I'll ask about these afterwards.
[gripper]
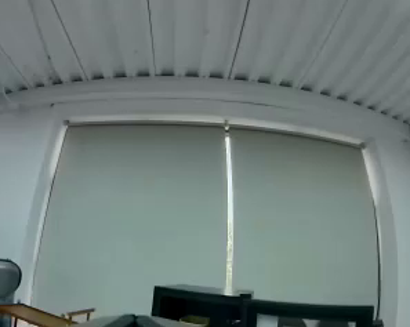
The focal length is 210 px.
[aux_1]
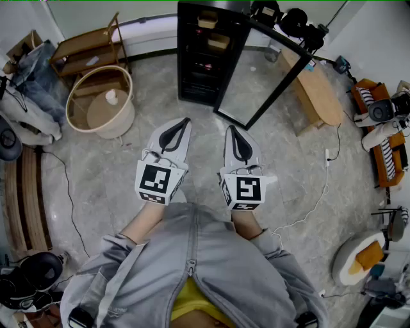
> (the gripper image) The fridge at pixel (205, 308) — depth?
The z-distance from the camera to the fridge at pixel (205, 308) is 2.5 ft.
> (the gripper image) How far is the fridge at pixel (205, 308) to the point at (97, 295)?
The point at (97, 295) lies at a distance from the fridge at pixel (205, 308) of about 3.8 ft.
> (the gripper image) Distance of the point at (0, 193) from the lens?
From where the picture was taken, the point at (0, 193) is about 4.5 ft away.
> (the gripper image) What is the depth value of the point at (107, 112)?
The point at (107, 112) is at a depth of 6.6 ft.
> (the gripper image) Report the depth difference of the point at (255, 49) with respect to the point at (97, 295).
The depth gap between the point at (97, 295) and the farther point at (255, 49) is 2.0 ft.
